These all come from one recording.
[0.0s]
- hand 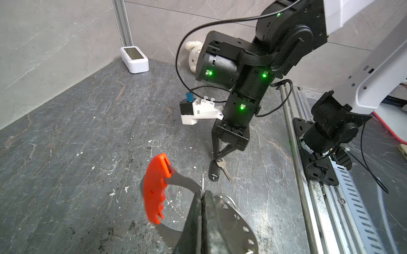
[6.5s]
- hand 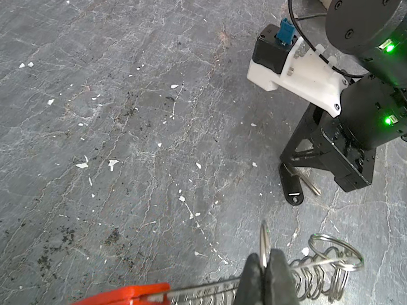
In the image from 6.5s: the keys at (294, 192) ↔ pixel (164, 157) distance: 141 millimetres
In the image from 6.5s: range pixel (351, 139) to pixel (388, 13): 120 millimetres
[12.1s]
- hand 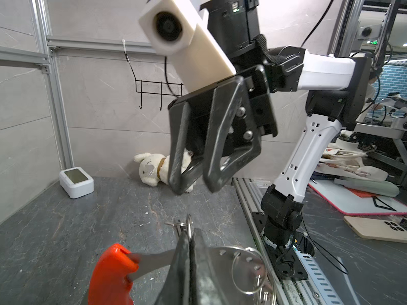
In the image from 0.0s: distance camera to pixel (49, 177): 280 millimetres
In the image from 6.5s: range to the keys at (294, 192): 321 millimetres
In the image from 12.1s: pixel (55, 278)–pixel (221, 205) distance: 465 millimetres
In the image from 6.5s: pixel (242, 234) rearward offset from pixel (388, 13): 156 millimetres
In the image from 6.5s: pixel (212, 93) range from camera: 372 millimetres
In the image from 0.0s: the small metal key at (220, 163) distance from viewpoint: 339 millimetres
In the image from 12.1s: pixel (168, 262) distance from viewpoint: 113 millimetres
